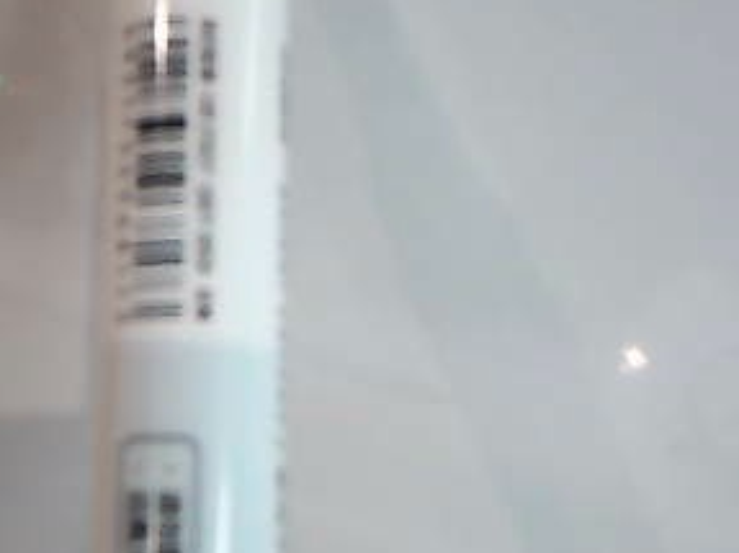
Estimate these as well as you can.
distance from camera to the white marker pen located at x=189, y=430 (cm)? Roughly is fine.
Roughly 8cm.
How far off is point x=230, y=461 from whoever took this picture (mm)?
It's 81mm away.
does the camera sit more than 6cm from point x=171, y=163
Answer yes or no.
yes
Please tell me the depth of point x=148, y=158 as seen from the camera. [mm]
About 83mm from the camera.
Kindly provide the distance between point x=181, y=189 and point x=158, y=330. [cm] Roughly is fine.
About 1cm, straight-line.
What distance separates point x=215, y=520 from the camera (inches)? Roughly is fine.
Around 3in.
